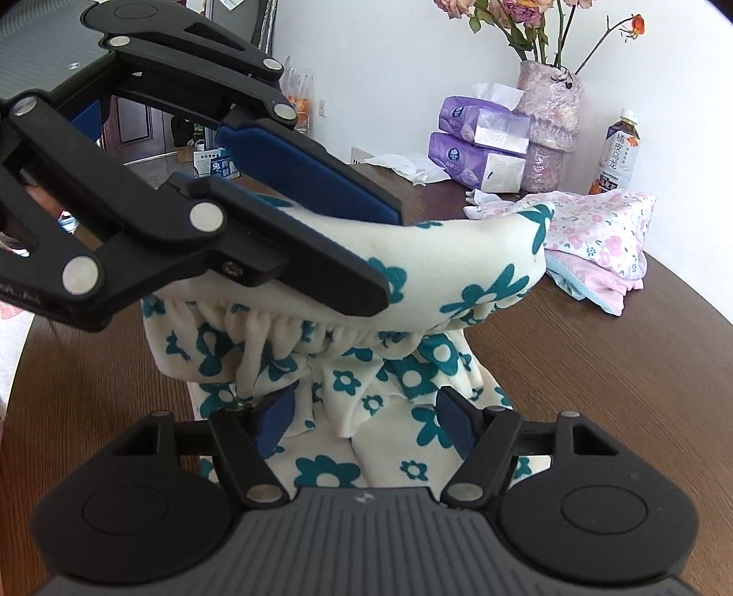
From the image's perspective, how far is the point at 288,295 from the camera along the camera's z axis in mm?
87

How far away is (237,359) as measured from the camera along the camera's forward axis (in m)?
0.104

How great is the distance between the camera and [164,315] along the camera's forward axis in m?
0.085

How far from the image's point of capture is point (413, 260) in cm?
9.1

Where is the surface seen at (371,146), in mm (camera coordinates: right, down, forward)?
(20, -626, 1205)

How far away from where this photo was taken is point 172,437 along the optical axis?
0.069 m

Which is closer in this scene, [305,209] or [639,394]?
[305,209]

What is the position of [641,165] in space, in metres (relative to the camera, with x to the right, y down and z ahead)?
(0.460, -0.242, 0.394)

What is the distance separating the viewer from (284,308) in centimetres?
9.0

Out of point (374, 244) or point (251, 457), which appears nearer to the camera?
point (251, 457)

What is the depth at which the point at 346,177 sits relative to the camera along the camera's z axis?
8.7 centimetres

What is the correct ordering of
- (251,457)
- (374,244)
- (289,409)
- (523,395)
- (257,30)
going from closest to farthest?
(251,457)
(374,244)
(289,409)
(523,395)
(257,30)

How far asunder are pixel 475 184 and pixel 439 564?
1.696 feet

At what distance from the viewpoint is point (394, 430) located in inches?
6.27

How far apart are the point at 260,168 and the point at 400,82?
3.650ft

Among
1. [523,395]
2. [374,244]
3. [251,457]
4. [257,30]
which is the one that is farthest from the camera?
[257,30]

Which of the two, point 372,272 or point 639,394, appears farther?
point 639,394

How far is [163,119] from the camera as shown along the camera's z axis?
10.218 ft

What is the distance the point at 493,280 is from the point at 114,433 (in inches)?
7.94

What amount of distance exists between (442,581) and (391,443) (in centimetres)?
12.3

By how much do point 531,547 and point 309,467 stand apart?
0.123 metres

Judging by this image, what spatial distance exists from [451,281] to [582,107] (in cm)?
62.8

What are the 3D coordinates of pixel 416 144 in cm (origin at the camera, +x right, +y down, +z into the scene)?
(15.6, -51.2, 96.4)
